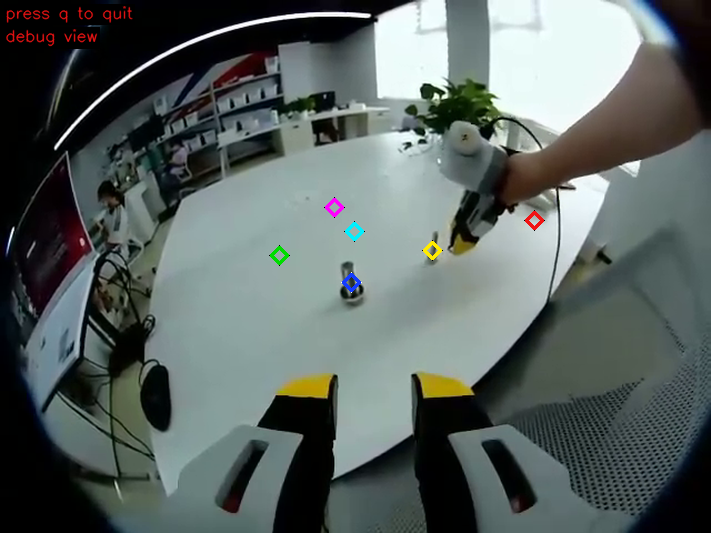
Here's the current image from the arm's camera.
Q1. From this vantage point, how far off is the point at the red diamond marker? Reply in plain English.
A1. From the lens, the point at the red diamond marker is about 506 mm away.

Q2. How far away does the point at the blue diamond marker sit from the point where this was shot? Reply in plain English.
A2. The point at the blue diamond marker lies at roughly 325 mm from the camera.

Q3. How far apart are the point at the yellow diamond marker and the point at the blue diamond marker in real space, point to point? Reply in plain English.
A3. The distance separating the point at the yellow diamond marker and the point at the blue diamond marker is roughly 158 mm.

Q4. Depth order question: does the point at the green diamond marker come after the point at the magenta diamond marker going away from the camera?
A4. nope

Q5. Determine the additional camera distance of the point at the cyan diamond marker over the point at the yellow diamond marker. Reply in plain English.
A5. Relative to the point at the yellow diamond marker, the point at the cyan diamond marker is further back by 96 mm.

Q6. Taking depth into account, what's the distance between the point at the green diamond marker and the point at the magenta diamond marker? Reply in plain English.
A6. Measured in 3D, the distance from the point at the green diamond marker to the point at the magenta diamond marker is 205 mm.

